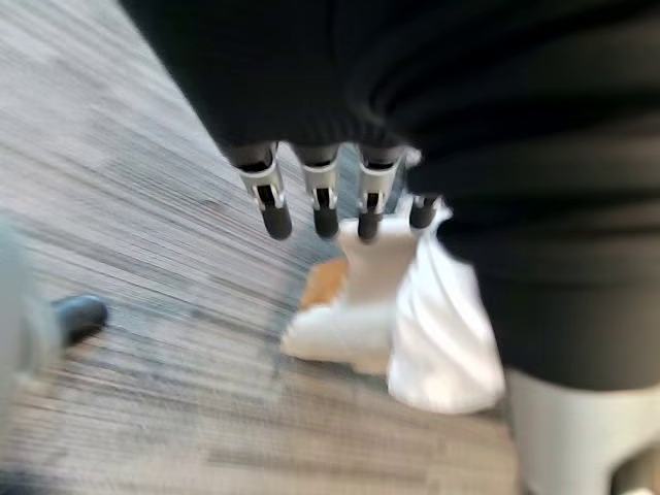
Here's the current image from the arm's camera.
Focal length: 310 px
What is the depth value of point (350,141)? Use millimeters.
87 millimeters.
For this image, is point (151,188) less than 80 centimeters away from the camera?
Yes.
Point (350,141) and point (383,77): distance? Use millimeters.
30 millimeters.
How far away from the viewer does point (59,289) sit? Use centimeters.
46.1 centimeters.
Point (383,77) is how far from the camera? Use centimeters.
5.8 centimeters.
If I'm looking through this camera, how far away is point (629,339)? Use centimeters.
5.9 centimeters.
